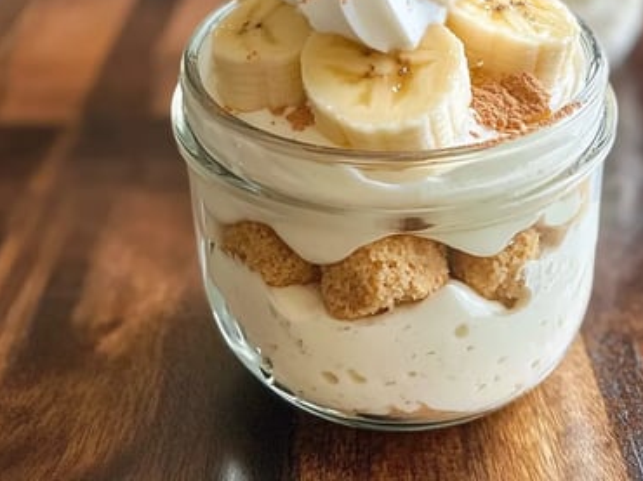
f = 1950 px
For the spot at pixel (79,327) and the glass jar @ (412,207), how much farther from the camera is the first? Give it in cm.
Something like 7.6cm.
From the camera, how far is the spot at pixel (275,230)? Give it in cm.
It's roughly 39.0cm from the lens.
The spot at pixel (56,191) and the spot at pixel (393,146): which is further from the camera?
That would be the spot at pixel (56,191).
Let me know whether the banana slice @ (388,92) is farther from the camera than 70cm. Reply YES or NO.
NO
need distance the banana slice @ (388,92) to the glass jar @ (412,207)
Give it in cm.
That's roughly 2.5cm.
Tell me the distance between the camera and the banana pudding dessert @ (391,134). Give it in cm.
Close to 37.8cm.
